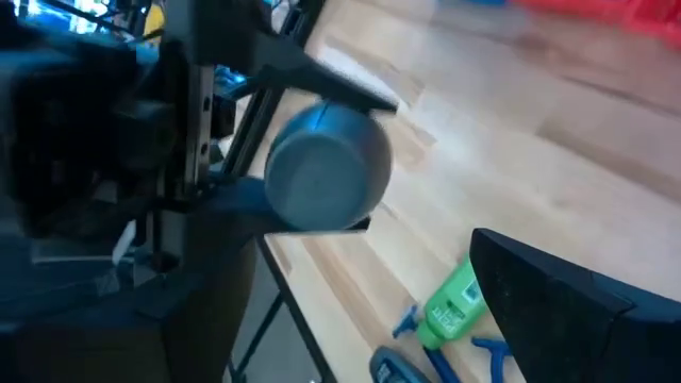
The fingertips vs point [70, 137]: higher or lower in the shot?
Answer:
In the shot, the fingertips appear lower than point [70, 137].
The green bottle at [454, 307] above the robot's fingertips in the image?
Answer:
No.
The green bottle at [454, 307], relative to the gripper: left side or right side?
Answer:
Pretty sure it's right.
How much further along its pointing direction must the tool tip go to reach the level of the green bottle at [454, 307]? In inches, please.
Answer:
Looks like 4.9 inches.
